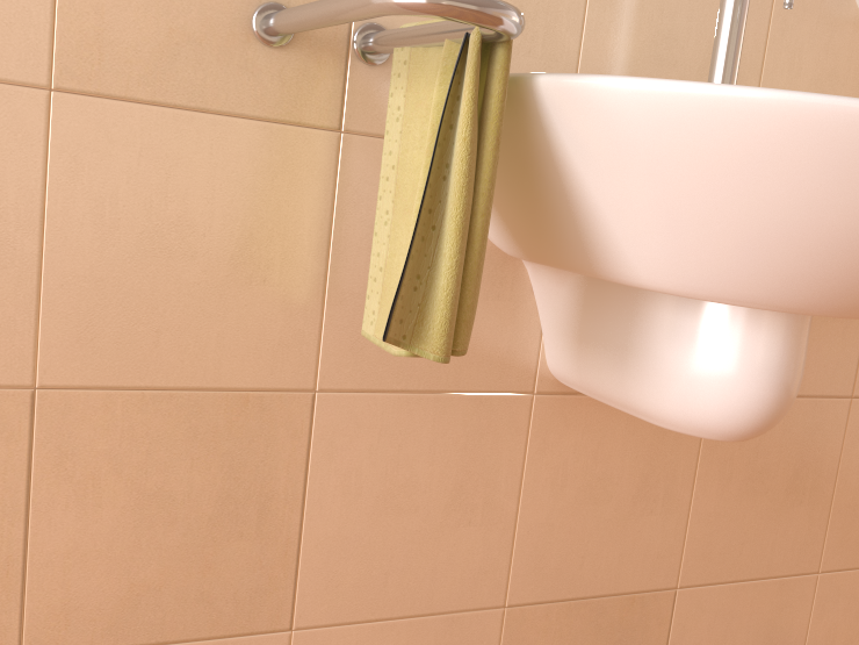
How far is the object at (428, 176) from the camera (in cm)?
91.0
